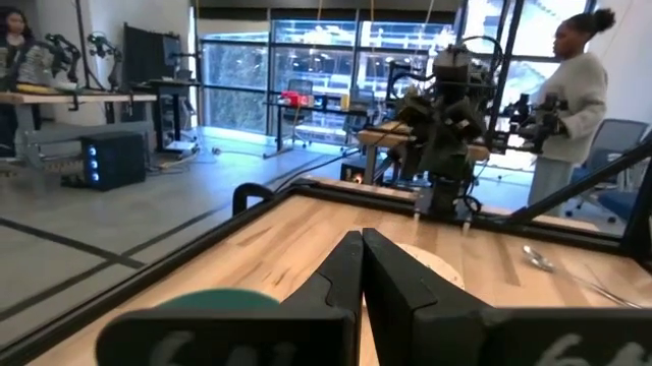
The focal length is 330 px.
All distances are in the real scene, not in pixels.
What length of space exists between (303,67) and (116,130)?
8.235ft

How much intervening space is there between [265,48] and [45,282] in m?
3.987

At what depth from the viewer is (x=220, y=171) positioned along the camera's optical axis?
4016mm

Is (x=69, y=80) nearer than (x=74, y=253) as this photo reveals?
No

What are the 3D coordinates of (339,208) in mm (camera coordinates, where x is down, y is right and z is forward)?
(53, 25, 775)

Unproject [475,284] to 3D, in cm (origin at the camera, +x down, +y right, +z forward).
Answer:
(15.2, 22.7, 50.9)

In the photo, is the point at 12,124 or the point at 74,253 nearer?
the point at 74,253

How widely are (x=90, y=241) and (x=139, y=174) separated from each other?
1.349m

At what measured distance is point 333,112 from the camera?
13.932 ft

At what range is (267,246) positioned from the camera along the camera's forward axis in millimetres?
574

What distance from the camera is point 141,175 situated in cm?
342.2

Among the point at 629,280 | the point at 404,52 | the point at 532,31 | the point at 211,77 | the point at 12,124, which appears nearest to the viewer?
the point at 629,280

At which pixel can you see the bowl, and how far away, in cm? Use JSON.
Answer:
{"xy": [219, 299], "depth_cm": 32.3}

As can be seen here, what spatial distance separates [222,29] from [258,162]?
212.3cm

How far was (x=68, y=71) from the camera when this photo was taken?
2969 mm

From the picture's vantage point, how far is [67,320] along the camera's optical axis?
0.347m

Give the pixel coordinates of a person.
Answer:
(576, 92)

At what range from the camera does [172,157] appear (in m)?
4.215

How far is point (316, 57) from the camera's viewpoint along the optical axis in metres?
4.600
